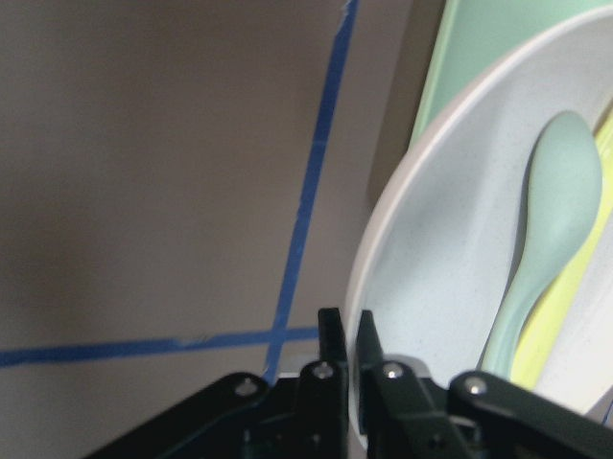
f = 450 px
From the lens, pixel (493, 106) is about 0.148 meters away.
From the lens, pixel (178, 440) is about 0.088 meters away.
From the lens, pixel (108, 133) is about 0.219 meters away.
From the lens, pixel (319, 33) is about 0.242 meters away.
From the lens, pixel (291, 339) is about 0.308 meters away.
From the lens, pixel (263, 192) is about 0.261 meters away.
